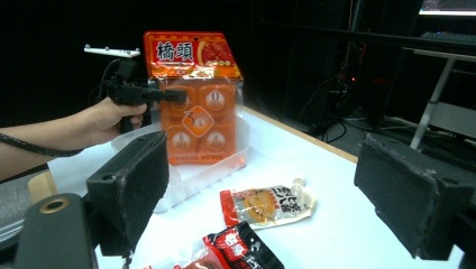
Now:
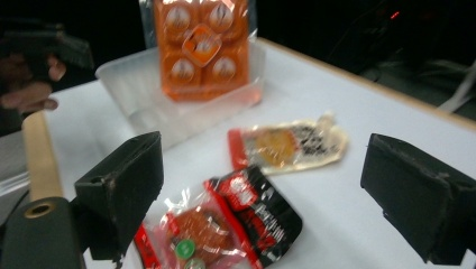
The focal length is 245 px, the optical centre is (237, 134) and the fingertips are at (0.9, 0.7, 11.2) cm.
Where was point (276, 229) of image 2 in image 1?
out of view
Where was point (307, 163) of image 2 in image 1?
[285, 218]
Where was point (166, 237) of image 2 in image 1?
out of view
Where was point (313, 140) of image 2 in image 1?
[290, 199]
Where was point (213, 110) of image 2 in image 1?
[207, 174]
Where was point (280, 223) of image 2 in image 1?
out of view
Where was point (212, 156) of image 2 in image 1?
[207, 214]
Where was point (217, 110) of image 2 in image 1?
[210, 174]
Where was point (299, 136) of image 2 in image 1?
[278, 195]
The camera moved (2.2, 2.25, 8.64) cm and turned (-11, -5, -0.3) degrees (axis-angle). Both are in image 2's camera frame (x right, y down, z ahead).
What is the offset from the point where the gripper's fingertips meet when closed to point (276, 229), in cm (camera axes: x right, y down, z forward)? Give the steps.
Match in image 1: out of view, so can't triangulate
Estimated depth ≈ 23.7 cm
Right of the camera = (x − centre x) × depth / focal length = (276 − 237) × 23.7 / 245 = 3.8 cm
Down from the camera = (y − centre y) × depth / focal length = (229 − 134) × 23.7 / 245 = 9.2 cm
Offset = (right, down, depth) − fingertips = (3.8, 9.2, 23.7) − (0.9, 0.7, 11.2) = (2.9, 8.5, 12.5) cm
Would closing now pinch that exact spot? no
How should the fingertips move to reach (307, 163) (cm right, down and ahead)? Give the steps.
Match in image 1: (285, 218)
Lens distortion: small
Without the rotation = (285, 218) rotated by (11, 5, 0.3) degrees = (305, 170)
Shift in y = 170 − 163 = 7 px, too small to triangulate
Estimated depth ≈ 30.8 cm
Right of the camera = (x − centre x) × depth / focal length = (307 − 237) × 30.8 / 245 = 8.8 cm
Down from the camera = (y − centre y) × depth / focal length = (163 − 134) × 30.8 / 245 = 3.6 cm
Offset = (right, down, depth) − fingertips = (8.8, 3.6, 30.8) − (0.9, 0.7, 11.2) = (7.9, 2.9, 19.6) cm
Would closing now pinch that exact spot? no
